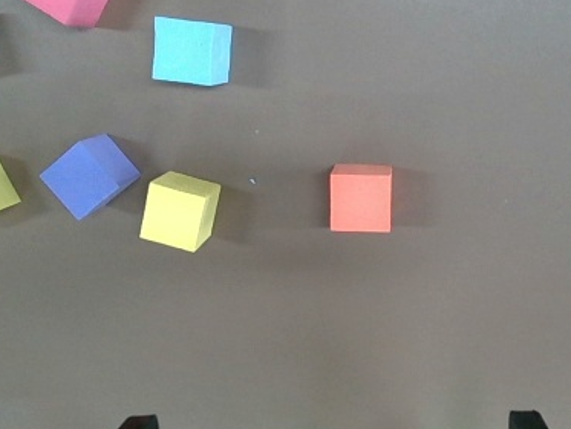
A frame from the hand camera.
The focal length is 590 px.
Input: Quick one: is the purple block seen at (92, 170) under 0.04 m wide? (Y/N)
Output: N
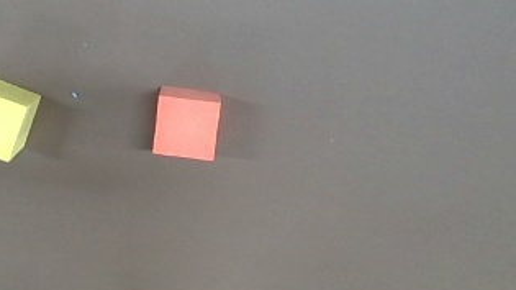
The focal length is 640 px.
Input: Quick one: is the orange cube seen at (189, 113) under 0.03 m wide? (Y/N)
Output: N
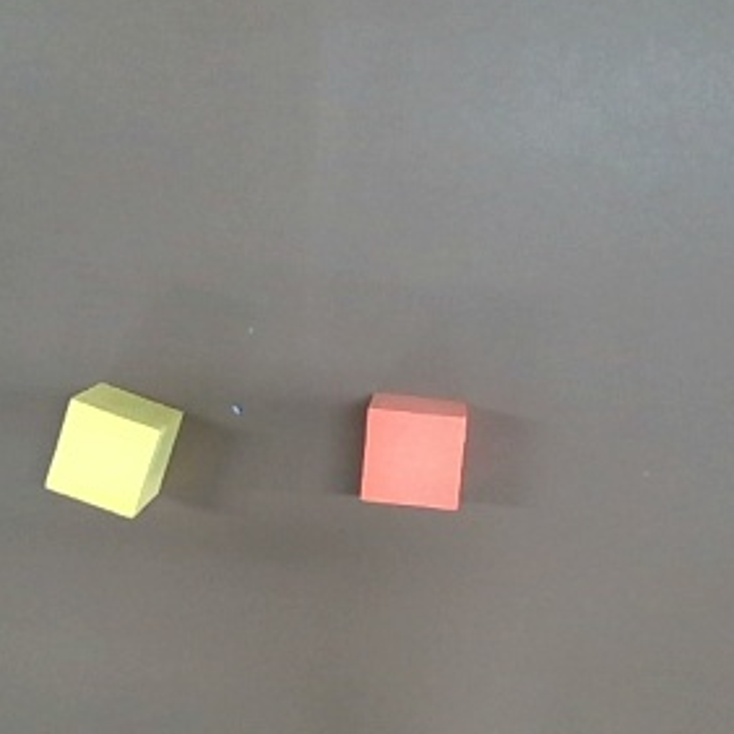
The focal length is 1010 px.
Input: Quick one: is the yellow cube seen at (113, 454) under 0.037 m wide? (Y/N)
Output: N
